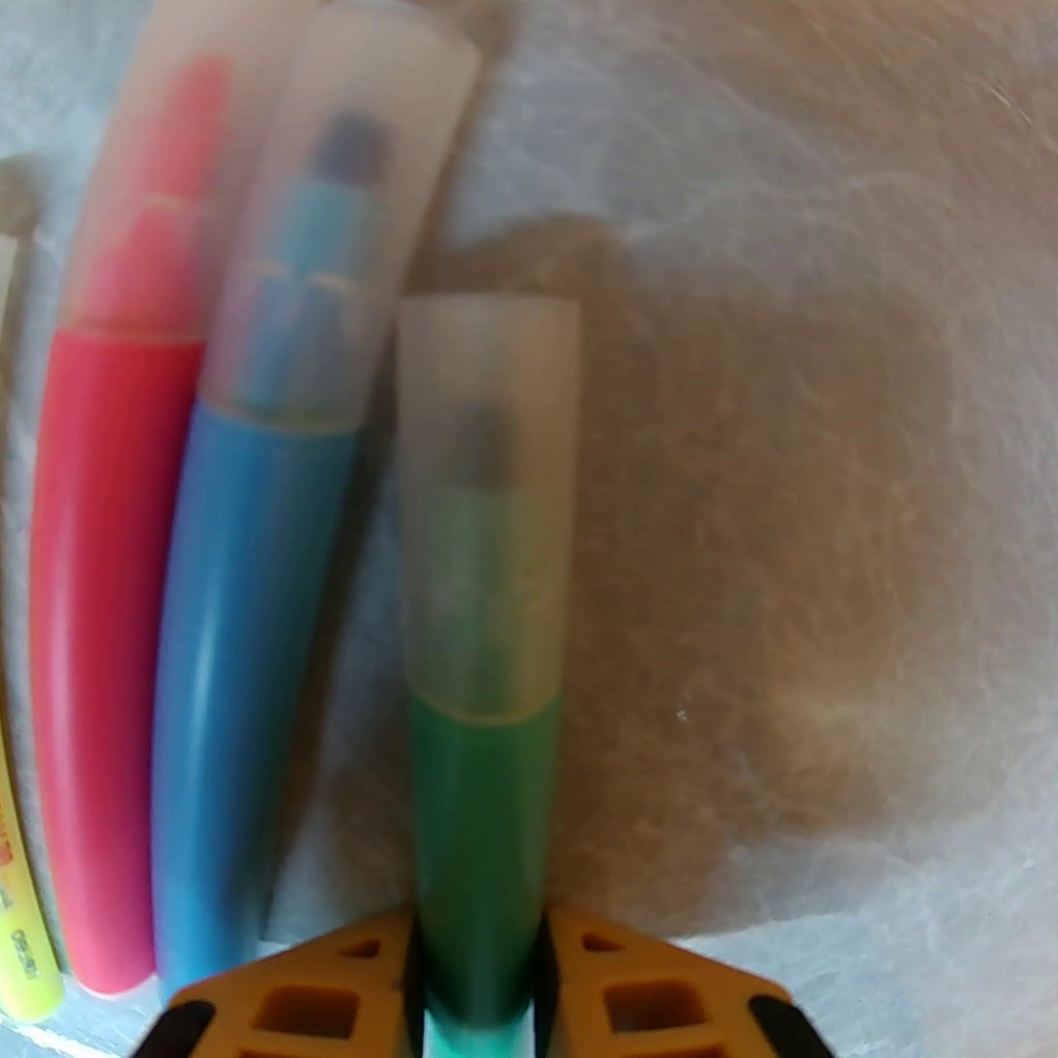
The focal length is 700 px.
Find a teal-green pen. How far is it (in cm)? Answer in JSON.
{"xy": [490, 367], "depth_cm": 5.2}
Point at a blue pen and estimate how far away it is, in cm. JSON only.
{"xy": [379, 83], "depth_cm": 5.1}
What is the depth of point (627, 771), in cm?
7.8
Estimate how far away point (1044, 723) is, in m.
0.078
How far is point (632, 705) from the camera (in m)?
0.075
